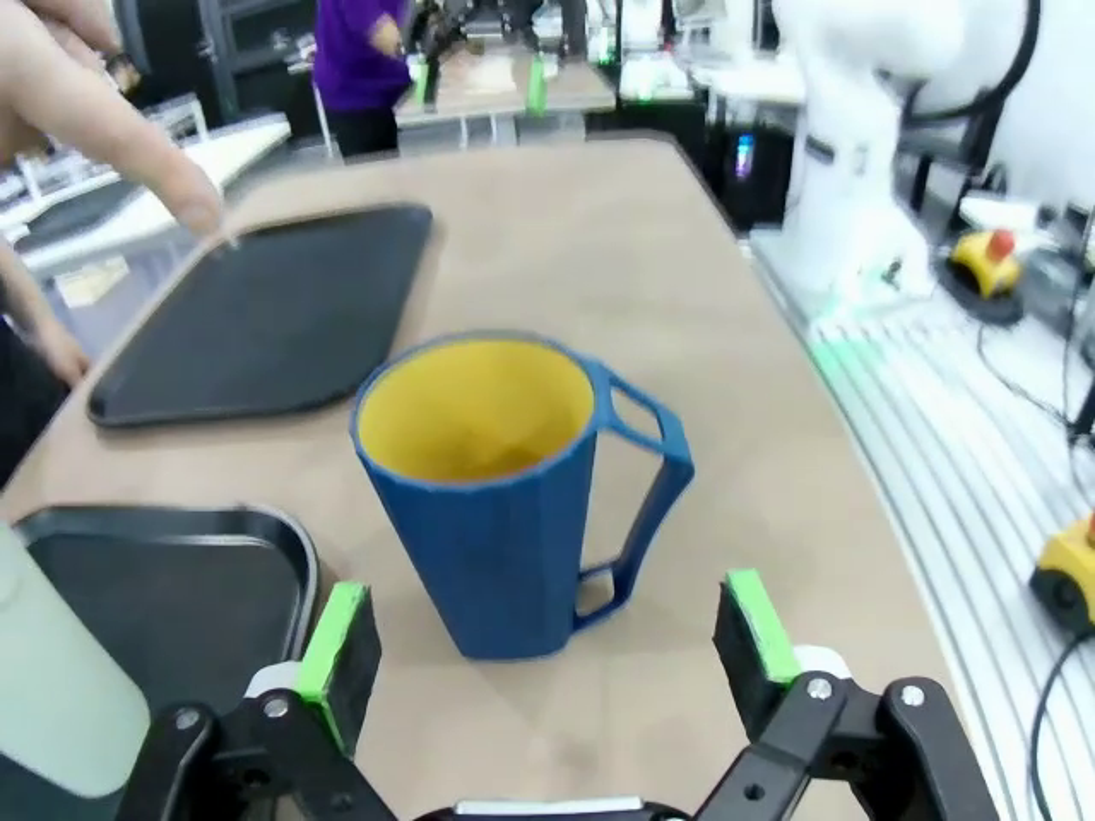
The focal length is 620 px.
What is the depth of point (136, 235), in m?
0.79
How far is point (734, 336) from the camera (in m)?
0.42
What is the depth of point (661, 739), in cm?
21.6
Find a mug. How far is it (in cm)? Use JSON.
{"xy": [507, 483], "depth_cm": 16.4}
